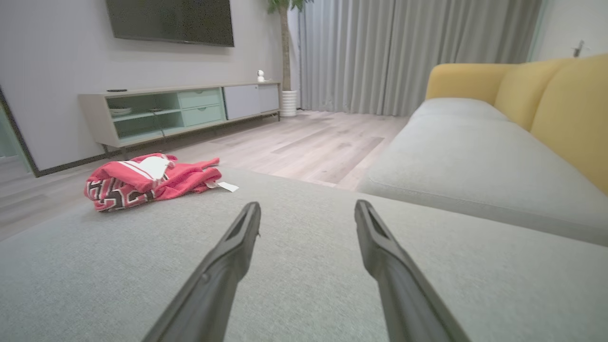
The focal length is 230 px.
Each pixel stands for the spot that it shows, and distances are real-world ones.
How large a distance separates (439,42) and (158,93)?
10.654 ft

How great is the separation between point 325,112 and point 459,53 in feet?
6.437

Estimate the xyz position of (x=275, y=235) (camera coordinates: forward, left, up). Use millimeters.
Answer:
(311, 38, -61)

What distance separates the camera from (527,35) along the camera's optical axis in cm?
247.1

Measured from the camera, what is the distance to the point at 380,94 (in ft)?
11.372

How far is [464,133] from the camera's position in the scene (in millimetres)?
880

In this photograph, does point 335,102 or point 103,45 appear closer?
point 103,45

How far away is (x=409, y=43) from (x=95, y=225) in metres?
3.761

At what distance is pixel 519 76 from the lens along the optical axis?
153.0cm

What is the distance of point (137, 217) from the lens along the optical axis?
370 millimetres

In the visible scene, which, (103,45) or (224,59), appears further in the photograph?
(224,59)

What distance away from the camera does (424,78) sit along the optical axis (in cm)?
311.8

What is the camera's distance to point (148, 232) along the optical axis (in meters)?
0.332

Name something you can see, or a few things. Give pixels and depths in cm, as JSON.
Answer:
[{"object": "low TV cabinet", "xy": [180, 111], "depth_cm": 198.0}]

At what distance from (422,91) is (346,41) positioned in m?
1.323

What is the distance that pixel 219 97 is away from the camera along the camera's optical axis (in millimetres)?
2266

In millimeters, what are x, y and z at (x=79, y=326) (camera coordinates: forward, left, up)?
(214, 218, -132)

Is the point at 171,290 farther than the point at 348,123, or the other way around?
the point at 348,123
